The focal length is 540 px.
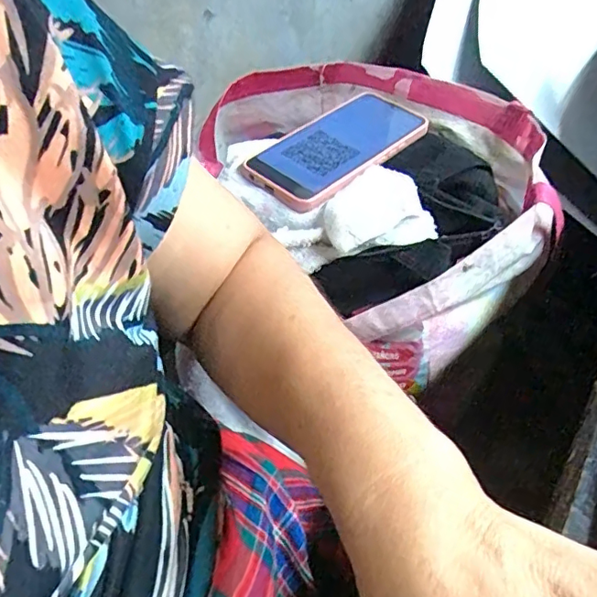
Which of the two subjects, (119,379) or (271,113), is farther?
(271,113)

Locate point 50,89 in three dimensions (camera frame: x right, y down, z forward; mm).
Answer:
(-88, -74, 191)

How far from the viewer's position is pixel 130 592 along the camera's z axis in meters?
0.23

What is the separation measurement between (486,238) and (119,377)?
278mm

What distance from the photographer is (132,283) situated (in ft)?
0.79

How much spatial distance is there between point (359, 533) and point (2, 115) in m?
0.19

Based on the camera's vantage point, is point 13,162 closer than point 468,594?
No

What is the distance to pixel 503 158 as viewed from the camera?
503mm

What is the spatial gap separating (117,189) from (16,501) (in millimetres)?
122

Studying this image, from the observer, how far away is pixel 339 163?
444 millimetres

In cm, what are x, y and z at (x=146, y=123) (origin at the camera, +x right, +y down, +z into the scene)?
(-6.4, -7.4, 22.7)

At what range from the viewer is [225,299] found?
0.30 meters

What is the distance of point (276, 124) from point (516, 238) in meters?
0.30

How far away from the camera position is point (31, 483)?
0.20 metres

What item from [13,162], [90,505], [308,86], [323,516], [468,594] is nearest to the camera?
[468,594]

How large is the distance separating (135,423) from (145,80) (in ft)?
0.48

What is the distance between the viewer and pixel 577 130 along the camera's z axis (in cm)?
103.5

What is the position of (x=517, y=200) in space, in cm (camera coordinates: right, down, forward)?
(20.4, -9.1, 50.0)

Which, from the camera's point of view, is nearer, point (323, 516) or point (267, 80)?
point (323, 516)

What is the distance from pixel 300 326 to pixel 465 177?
245 millimetres

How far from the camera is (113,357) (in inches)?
9.18

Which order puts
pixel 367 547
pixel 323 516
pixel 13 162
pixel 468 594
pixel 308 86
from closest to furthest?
pixel 468 594, pixel 367 547, pixel 13 162, pixel 323 516, pixel 308 86

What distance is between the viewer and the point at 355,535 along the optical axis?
0.572 ft
